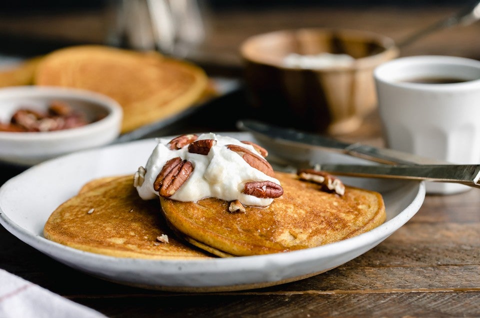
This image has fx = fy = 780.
The stack of pancakes at pixel (x=209, y=222) and the butter knife at pixel (x=331, y=143): which one is nearer to the camera?

The stack of pancakes

Find the real distance, not the image one, between the butter knife at pixel (x=331, y=143) and the golden brown pancake at pixel (x=276, y=220). In inches, please.

4.1 inches

Which thing is bigger actually, the stack of pancakes at pixel (x=209, y=222) or the wooden bowl at pixel (x=315, y=83)?

The stack of pancakes

What's the end-to-end length of the golden brown pancake at pixel (x=276, y=220) in inches?

3.7 inches

